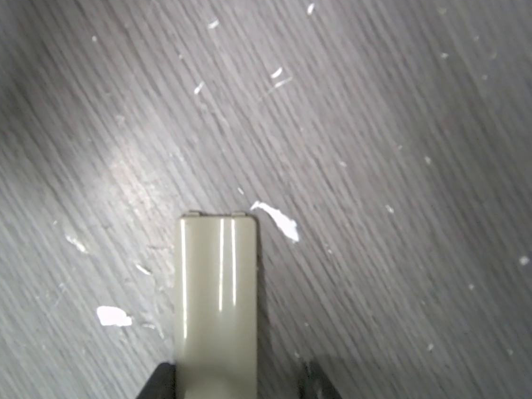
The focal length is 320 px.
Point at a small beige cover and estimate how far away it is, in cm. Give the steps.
Pixel: (217, 303)
Edges: (175, 326), (259, 328)
Size in pixels = √((259 − 175)² + (328 − 326)²) = 84 px
Real size ≈ 2.4 cm
Depth = focal length × real size ÷ size in pixels = 320 × 2.4 ÷ 84 = 9.1 cm
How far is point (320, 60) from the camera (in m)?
0.09
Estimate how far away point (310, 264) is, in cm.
9.2
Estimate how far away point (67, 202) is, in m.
0.10
